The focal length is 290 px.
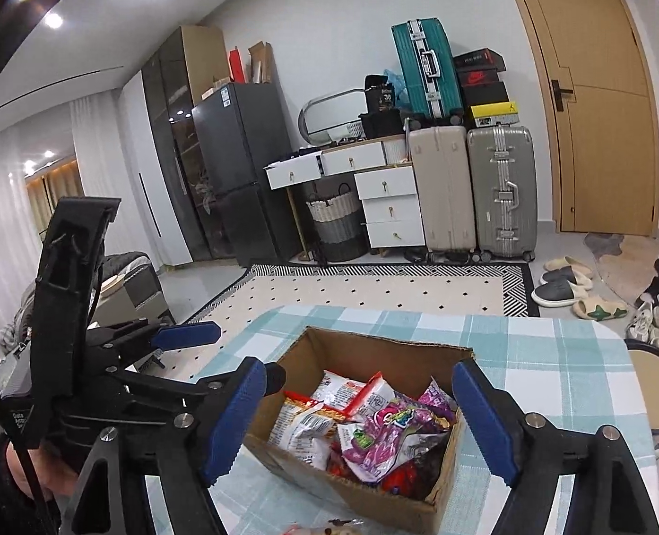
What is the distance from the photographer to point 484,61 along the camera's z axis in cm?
113.8

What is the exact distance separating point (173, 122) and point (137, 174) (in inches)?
39.31

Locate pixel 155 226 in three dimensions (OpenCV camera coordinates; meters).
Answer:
(-2.108, -0.525, 3.029)

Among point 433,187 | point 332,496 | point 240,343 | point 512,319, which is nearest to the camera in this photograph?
point 332,496

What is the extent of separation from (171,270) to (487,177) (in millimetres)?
3499

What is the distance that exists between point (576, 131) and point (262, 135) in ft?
7.423

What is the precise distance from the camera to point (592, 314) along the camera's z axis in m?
0.781

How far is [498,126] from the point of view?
1186 mm

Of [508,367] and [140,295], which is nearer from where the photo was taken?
[508,367]

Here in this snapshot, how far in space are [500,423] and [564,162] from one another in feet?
6.993

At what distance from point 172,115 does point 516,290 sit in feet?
10.029

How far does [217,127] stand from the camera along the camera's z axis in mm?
1947

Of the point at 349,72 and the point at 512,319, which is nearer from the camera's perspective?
the point at 512,319

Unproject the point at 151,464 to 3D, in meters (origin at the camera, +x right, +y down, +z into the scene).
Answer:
(-0.055, 0.056, 0.058)

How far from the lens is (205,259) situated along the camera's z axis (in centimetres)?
290.6

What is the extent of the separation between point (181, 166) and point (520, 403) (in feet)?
9.778

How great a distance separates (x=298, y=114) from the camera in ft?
7.071

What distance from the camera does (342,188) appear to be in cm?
217.9

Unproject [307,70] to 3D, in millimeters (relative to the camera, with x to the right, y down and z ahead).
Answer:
(-219, -1592, 1935)

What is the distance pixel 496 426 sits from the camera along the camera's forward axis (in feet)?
0.218

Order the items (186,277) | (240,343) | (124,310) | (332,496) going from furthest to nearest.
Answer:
1. (186,277)
2. (124,310)
3. (240,343)
4. (332,496)

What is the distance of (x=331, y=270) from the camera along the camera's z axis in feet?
6.366

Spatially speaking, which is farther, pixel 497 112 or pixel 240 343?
pixel 497 112
